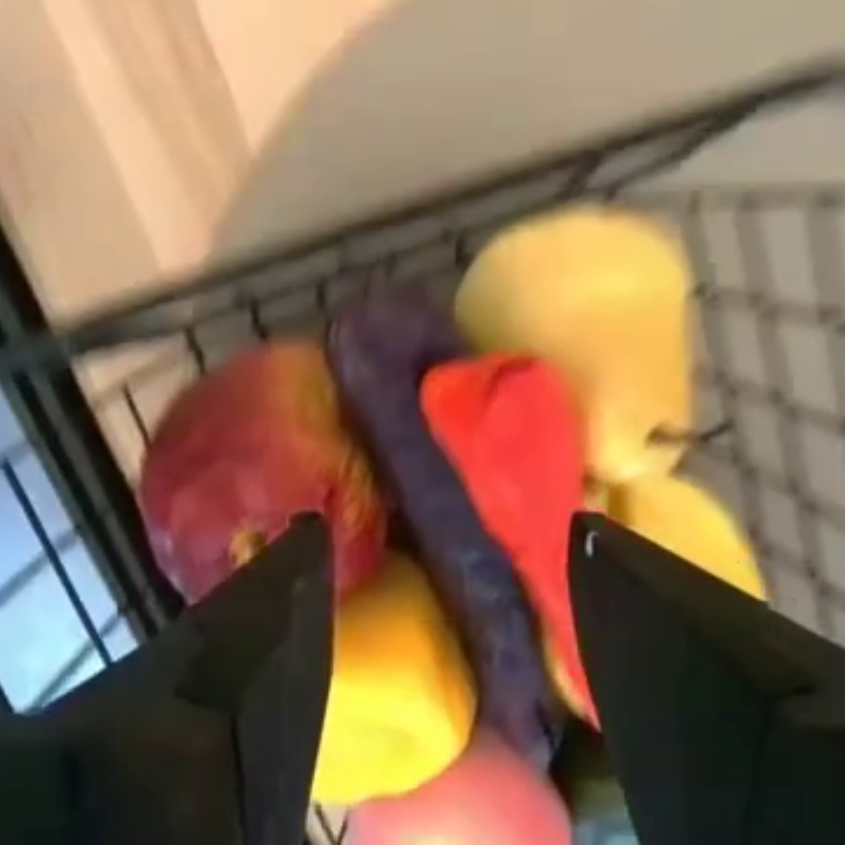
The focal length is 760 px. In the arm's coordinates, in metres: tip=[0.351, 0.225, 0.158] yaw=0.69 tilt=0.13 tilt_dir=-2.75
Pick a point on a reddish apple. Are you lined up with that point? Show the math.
Reddish apple: pixel (254, 458)
Spot straight below the gripper: (459, 402)
Error right in the picture ≈ -0.052 m
Error up in the picture ≈ -0.018 m
Picture right, in the arm's axes = (cos(yaw), sin(yaw)) = (cos(0.69), sin(0.69)) = (0.771, 0.637)
Picture up, in the arm's axes = (-sin(yaw), cos(yaw)) = (-0.637, 0.771)
Move = error right × picture right + error up × picture up = -0.052 × (0.771, 0.637) + (-0.018) × (-0.637, 0.771) = (-0.029, -0.047) m
Target = tip + move = (0.351, 0.225) + (-0.029, -0.047) = (0.322, 0.178) m
Distance to move = √((-0.029)² + (-0.047)²) = 0.055 m
Lined up (within 0.02 m)? 0.055 ≥ 0.02, so no
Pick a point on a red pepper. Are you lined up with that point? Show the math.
Red pepper: pixel (510, 458)
Spot straight below the gripper: (459, 402)
Error right in the picture ≈ 0.012 m
Error up in the picture ≈ -0.012 m
Picture right, in the arm's axes = (cos(yaw), sin(yaw)) = (cos(0.69), sin(0.69)) = (0.771, 0.637)
Picture up, in the arm's axes = (-sin(yaw), cos(yaw)) = (-0.637, 0.771)
Move = error right × picture right + error up × picture up = 0.012 × (0.771, 0.637) + (-0.012) × (-0.637, 0.771) = (0.017, -0.002) m
Target = tip + move = (0.351, 0.225) + (0.017, -0.002) = (0.368, 0.223) m
Distance to move = √(0.017² + (-0.002)²) = 0.017 m
Lined up (within 0.02 m)? 0.017 < 0.02, so yes
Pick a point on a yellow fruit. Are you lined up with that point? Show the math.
Yellow fruit: pixel (592, 296)
Spot straight below the gripper: (459, 402)
Error right in the picture ≈ 0.033 m
Error up in the picture ≈ 0.022 m
Picture right, in the arm's axes = (cos(yaw), sin(yaw)) = (cos(0.69), sin(0.69)) = (0.771, 0.637)
Picture up, in the arm's axes = (-sin(yaw), cos(yaw)) = (-0.637, 0.771)
Move = error right × picture right + error up × picture up = 0.033 × (0.771, 0.637) + 0.022 × (-0.637, 0.771) = (0.011, 0.038) m
Target = tip + move = (0.351, 0.225) + (0.011, 0.038) = (0.362, 0.263) m
Distance to move = √(0.011² + 0.038²) = 0.040 m
Lined up (within 0.02 m)? 0.040 ≥ 0.02, so no
